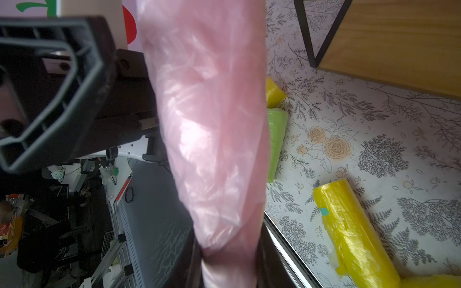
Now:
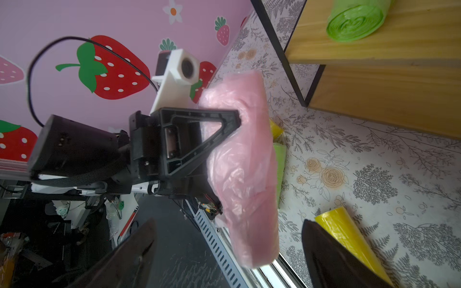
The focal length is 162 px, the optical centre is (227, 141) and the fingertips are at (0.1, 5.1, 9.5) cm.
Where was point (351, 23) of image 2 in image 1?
out of view
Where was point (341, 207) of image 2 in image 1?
[343, 179]
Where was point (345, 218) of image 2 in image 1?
[346, 190]
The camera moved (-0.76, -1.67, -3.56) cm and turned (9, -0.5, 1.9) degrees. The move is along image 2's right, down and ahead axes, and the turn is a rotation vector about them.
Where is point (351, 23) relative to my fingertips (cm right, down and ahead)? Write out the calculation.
In image 1: out of view, so can't triangulate
Estimated depth ≈ 18.0 cm
Right of the camera ≈ 13.9 cm
Down from the camera ≈ -12.3 cm
From the fingertips = (right, down, depth) − fingertips = (13.9, -12.3, 18.0) − (0.1, 5.1, 9.5) = (13.8, -17.4, 8.5) cm
If I closed now, would that point be between the fingertips? no
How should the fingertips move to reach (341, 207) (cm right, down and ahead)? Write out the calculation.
In image 1: (343, 179)
Lens distortion: small
Corrected for the turn = (343, 179) rotated by (-9, 0.5, -1.9) degrees = (353, 203)
Shift in x = 353 − 341 = 12 px
Pixels from centre = 353 − 227 = 126 px
Depth = (focal length × move right − pixels from centre × move ahead) / shift = (162 × (-0.76) − 126 × (-3.56)) / 12 = (-123.12 − (-448.56)) / 12 = 325.44 / 12 = 27.1 cm
Right of the camera ≈ 19.2 cm
Down from the camera ≈ 10.5 cm
From the fingertips = (right, down, depth) − fingertips = (19.2, 10.5, 27.1) − (0.1, 5.1, 9.5) = (19.1, 5.4, 17.6) cm
If I closed now, would that point be between the fingertips? no
